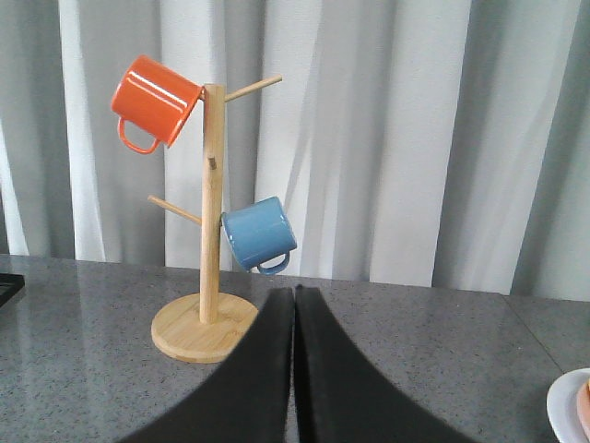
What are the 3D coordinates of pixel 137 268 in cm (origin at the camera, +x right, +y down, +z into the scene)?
(-23.2, 8.6, 68.6)

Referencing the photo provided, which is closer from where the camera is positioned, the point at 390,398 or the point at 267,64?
the point at 390,398

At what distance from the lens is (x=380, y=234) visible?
678 mm

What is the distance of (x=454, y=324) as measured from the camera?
610mm

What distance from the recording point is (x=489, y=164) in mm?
634

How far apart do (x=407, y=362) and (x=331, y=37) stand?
0.402 meters

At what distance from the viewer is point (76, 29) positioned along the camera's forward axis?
57.5cm

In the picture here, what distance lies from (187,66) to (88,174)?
8.40 inches

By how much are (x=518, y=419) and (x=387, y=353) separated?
0.479 ft

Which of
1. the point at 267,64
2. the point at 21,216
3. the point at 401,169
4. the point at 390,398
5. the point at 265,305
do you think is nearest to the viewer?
the point at 390,398

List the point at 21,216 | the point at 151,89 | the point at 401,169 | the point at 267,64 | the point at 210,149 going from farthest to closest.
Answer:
1. the point at 21,216
2. the point at 401,169
3. the point at 267,64
4. the point at 210,149
5. the point at 151,89

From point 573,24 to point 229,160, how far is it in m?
0.472

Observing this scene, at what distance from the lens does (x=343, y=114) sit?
0.618m

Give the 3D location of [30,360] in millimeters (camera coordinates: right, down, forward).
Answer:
(-274, 157, 481)

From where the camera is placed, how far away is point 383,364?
20.56 inches

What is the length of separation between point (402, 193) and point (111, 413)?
1.469 ft

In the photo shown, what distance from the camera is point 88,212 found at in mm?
671

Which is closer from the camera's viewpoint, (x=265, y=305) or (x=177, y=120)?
(x=265, y=305)

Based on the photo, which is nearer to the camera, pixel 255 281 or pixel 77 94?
pixel 77 94

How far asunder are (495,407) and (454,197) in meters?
0.299

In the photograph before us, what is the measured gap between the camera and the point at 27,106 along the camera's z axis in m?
0.628

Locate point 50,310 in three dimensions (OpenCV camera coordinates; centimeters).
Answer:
(-30.0, 12.4, 56.8)

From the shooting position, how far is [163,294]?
622mm
